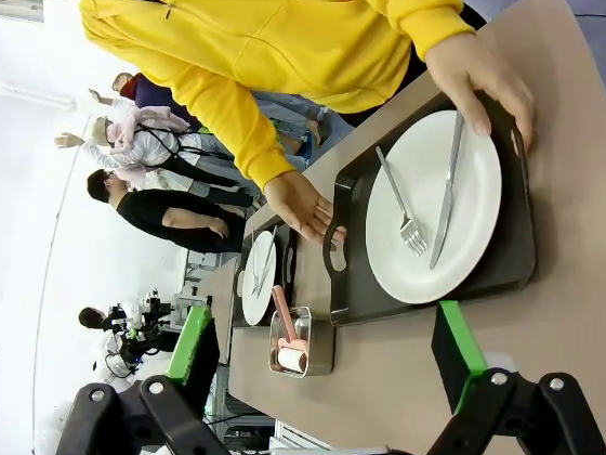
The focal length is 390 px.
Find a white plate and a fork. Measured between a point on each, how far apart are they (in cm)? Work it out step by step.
White plate: at (255, 304), depth ≈ 101.9 cm
Fork: at (411, 236), depth ≈ 51.7 cm
Offset in the image plane ≈ 37.9 cm
Depth offset = 101.9 − 51.7 = 50.2 cm
Distance = √(offset in the image plane² + depth offset²) = √(37.9² + 50.2²) = 62.9 cm
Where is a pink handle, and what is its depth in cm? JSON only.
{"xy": [279, 299], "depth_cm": 71.2}
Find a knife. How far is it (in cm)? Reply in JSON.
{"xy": [447, 199], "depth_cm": 47.6}
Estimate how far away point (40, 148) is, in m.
3.085
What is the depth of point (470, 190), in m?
0.453
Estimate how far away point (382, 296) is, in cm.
57.3
